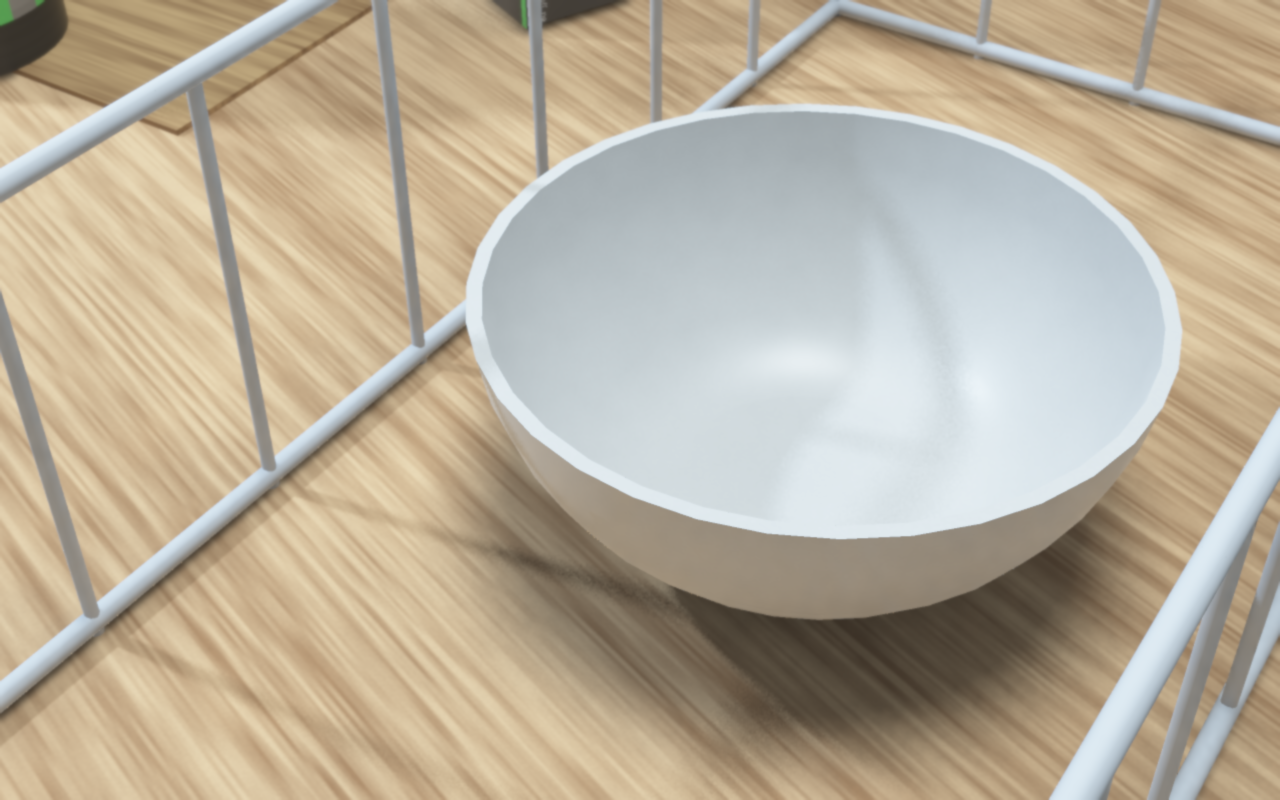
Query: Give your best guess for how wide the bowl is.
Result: About 12.8 cm.
